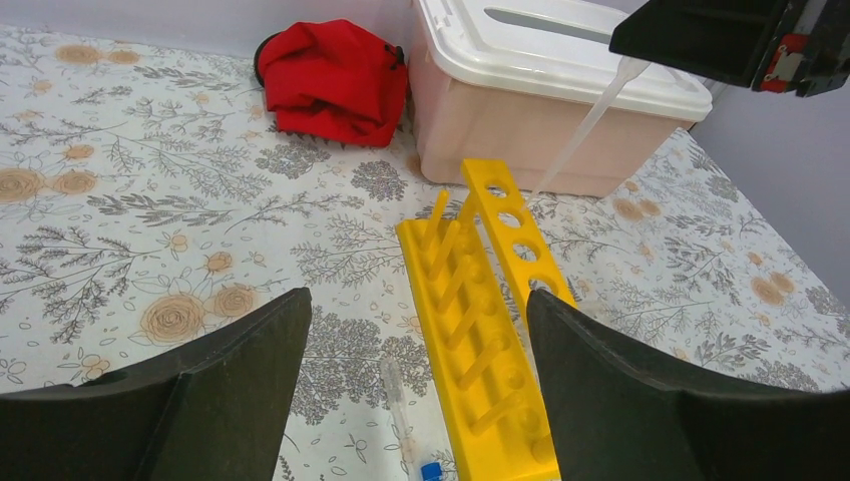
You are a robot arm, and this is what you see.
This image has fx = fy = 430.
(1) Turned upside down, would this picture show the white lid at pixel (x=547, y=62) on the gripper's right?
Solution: No
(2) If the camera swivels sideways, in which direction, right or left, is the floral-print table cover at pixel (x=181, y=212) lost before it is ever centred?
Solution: Right
